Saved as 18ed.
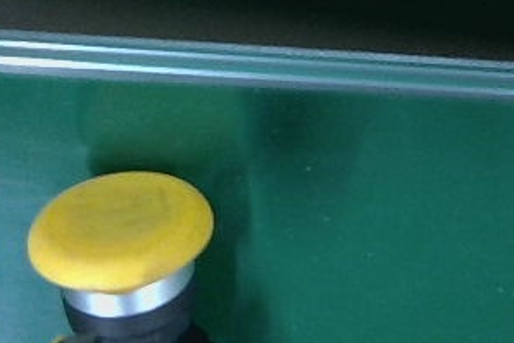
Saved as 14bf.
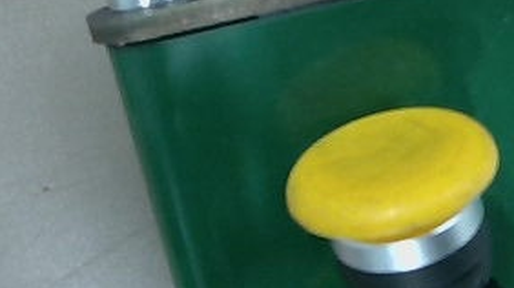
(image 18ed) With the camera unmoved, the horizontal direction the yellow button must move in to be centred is right.
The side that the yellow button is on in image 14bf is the right.
